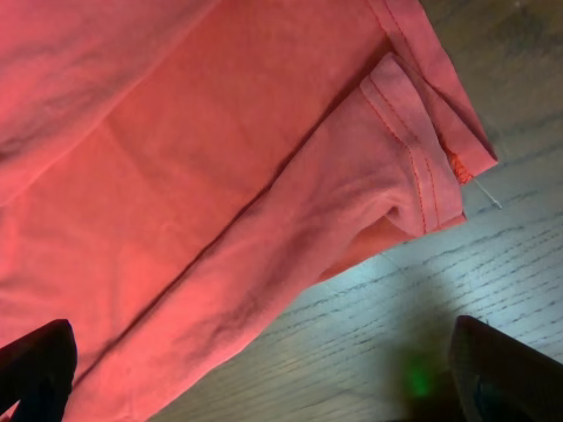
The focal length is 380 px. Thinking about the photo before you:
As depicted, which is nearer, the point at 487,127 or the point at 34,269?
the point at 487,127

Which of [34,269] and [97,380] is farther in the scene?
[97,380]

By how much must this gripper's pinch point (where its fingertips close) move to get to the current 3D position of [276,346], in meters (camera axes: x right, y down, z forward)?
(0.002, 0.060, 0.171)

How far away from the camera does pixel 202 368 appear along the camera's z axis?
0.879 feet

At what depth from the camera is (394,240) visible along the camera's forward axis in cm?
21.3

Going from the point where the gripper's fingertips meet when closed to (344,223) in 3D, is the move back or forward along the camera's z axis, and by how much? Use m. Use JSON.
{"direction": "forward", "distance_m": 0.104}

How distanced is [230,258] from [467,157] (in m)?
0.139

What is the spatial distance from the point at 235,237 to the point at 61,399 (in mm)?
146

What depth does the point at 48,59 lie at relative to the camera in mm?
210

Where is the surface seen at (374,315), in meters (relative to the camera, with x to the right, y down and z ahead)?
(0.057, 0.065, 0.239)

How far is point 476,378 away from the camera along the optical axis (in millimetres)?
87

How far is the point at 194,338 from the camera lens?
0.262 metres

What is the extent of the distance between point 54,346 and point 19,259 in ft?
0.830

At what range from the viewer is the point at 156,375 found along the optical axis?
29.4 cm

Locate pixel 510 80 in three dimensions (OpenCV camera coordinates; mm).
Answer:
(102, -58, 174)

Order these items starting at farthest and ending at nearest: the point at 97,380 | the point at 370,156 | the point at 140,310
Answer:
1. the point at 97,380
2. the point at 140,310
3. the point at 370,156

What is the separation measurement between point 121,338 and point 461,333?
10.56 inches

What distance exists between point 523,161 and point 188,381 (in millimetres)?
258

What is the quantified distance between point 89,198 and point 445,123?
0.712 feet

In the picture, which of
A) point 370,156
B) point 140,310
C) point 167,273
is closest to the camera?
point 370,156

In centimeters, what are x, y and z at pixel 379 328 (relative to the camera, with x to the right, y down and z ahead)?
(6.1, 7.4, 24.2)

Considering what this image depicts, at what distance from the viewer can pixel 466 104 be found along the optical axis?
182mm

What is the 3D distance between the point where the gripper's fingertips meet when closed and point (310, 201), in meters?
0.119

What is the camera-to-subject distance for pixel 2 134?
9.36 inches

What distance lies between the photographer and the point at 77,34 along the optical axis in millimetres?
201

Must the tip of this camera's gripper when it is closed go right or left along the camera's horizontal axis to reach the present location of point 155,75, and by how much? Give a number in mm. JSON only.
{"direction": "left", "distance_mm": 63}
